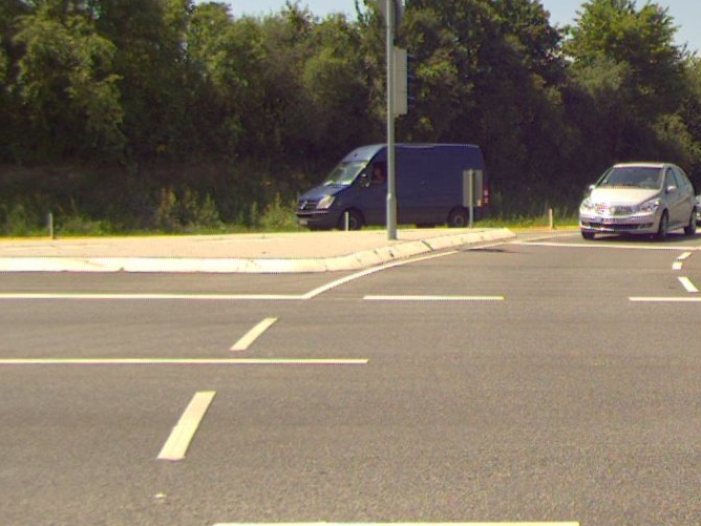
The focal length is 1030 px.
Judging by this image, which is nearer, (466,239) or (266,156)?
(466,239)

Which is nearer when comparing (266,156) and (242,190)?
(242,190)

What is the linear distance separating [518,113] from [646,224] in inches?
1029

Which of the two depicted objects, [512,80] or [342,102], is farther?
[512,80]

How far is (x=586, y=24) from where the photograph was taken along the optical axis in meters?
48.5

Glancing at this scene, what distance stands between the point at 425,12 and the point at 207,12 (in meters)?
8.38

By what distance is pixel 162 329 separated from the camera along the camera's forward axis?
373 inches

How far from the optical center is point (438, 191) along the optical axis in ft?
102

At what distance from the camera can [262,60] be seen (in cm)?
3724

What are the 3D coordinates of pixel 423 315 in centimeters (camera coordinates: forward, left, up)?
(982, -70, -47)

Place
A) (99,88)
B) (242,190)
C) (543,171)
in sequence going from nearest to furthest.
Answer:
(99,88) → (242,190) → (543,171)

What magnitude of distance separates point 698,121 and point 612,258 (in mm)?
43567

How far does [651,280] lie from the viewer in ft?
39.3

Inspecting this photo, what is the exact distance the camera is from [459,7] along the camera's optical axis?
4269 cm

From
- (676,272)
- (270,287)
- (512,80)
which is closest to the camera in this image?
(270,287)

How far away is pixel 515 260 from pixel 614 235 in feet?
17.6

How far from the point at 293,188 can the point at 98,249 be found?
21.9 m

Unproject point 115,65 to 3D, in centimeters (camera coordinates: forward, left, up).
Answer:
(3610, 749, 633)

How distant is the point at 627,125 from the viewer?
5142 centimetres

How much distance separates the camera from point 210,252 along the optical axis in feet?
48.3

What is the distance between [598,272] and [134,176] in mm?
23947

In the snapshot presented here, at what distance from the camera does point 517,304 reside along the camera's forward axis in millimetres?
10267

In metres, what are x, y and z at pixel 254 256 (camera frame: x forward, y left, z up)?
(14.51, 1.22, 0.10)
